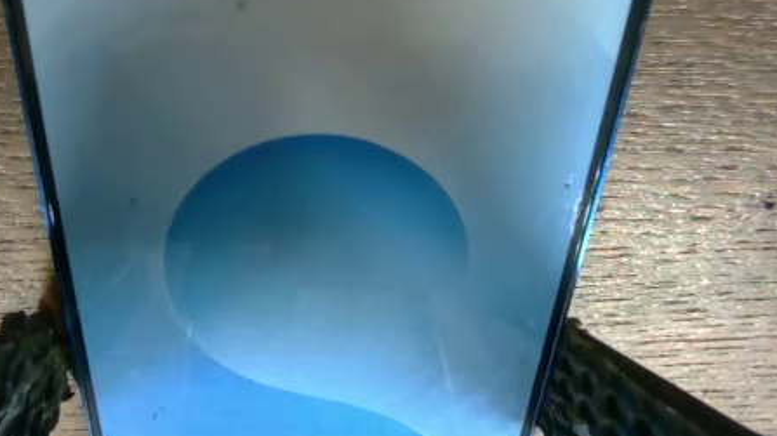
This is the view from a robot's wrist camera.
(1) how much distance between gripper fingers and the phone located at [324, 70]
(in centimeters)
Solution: 5 centimeters
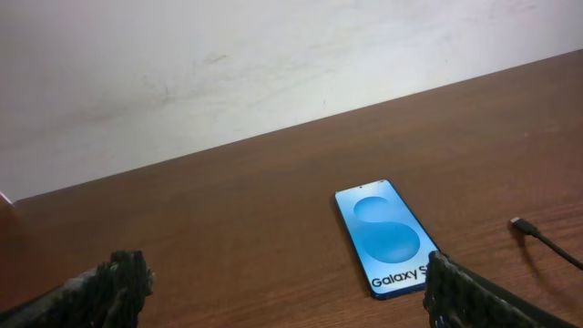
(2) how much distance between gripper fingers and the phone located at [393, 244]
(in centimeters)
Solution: 23 centimeters
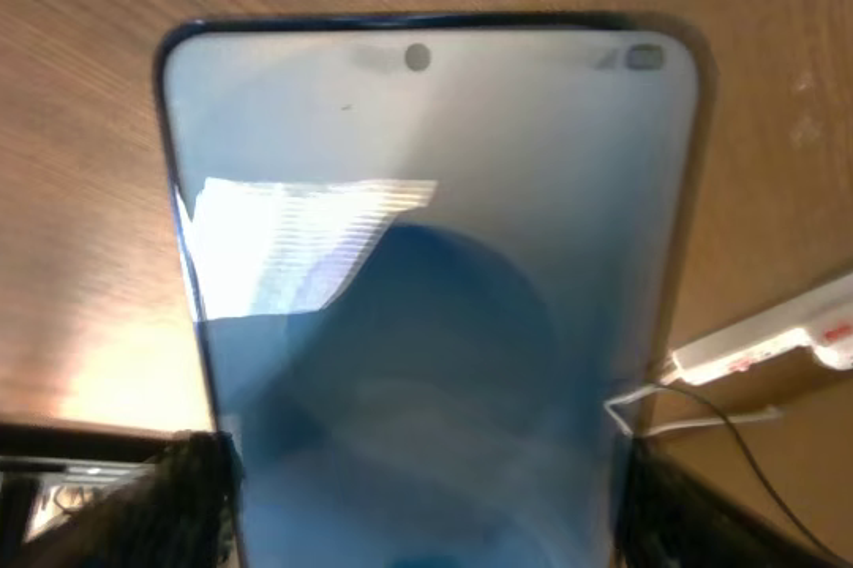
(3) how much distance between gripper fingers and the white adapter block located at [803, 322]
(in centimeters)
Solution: 44 centimeters
